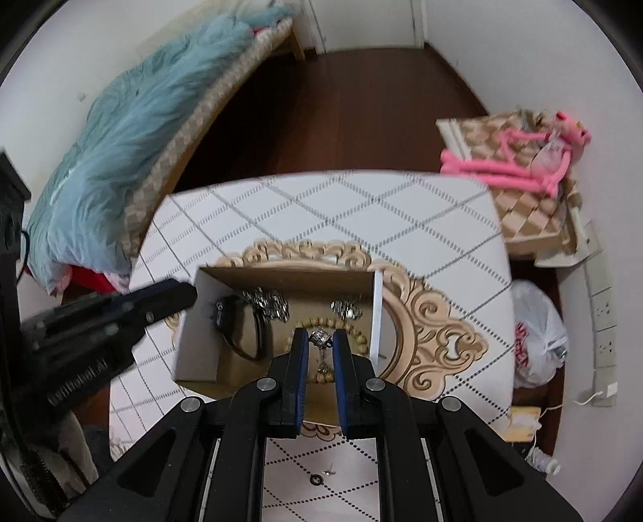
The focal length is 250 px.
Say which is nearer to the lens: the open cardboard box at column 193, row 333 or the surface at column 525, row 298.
It looks like the open cardboard box at column 193, row 333 is nearer.
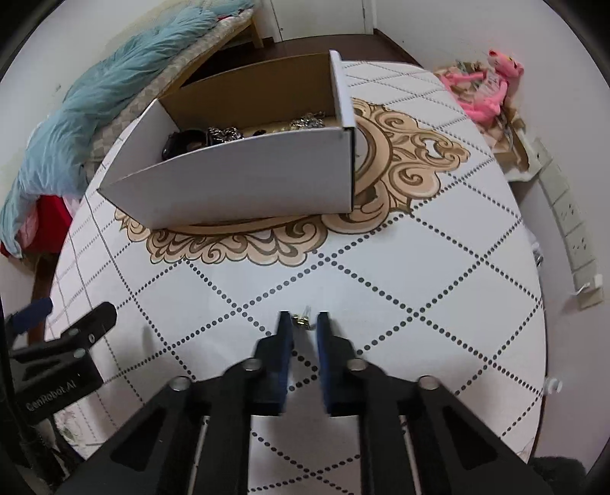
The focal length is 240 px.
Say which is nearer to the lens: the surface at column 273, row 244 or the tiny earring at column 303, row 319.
It looks like the tiny earring at column 303, row 319 is nearer.
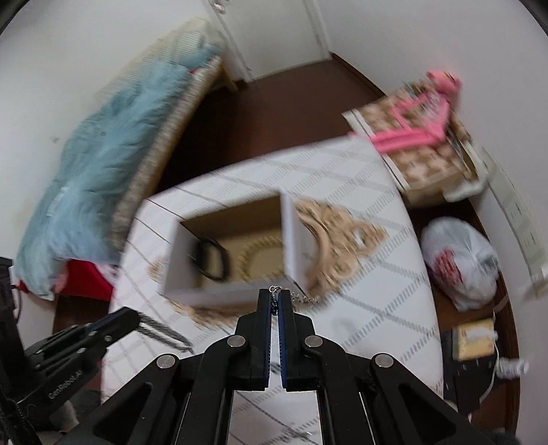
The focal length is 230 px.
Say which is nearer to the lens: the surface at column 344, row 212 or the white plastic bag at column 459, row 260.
It looks like the surface at column 344, row 212 is nearer.
